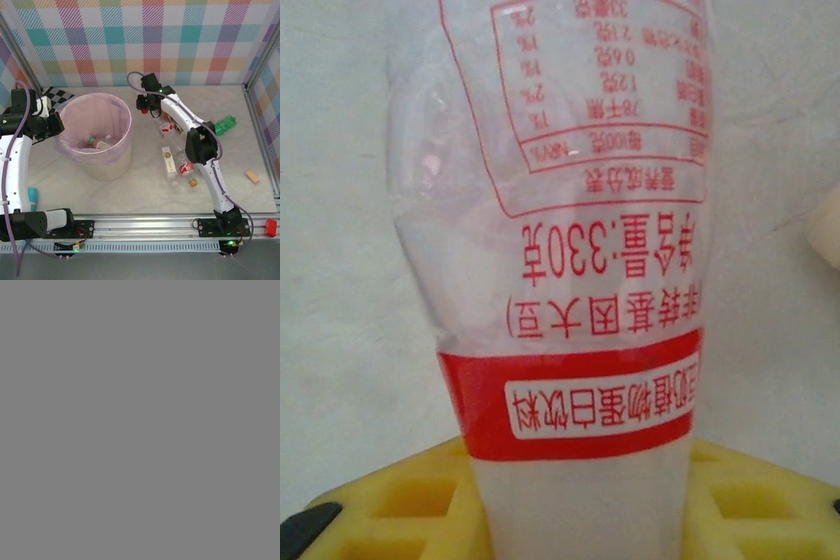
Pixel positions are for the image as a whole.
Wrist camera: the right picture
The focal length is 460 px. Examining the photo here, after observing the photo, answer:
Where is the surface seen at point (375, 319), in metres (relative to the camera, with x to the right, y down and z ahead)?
(-0.065, 0.014, 0.163)

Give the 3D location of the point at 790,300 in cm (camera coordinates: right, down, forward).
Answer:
(6.2, 0.5, 12.0)

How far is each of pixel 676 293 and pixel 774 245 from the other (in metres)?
0.076

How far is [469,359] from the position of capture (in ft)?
0.202

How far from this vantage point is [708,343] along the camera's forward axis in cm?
12.6

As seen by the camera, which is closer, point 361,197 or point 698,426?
point 698,426

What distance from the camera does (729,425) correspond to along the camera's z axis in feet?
0.403

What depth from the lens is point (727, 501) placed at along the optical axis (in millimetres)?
69

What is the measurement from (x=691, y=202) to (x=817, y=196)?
78mm

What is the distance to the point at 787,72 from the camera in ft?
0.406

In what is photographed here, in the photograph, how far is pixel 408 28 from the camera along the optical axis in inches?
2.65

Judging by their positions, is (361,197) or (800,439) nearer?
(800,439)

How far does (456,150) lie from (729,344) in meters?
0.093

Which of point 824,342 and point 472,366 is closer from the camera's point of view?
point 472,366

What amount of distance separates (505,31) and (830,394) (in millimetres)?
114

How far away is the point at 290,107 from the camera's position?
0.183 m

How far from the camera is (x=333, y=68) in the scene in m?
0.177

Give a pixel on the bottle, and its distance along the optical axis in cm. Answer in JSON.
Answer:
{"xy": [574, 233], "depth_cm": 5.7}
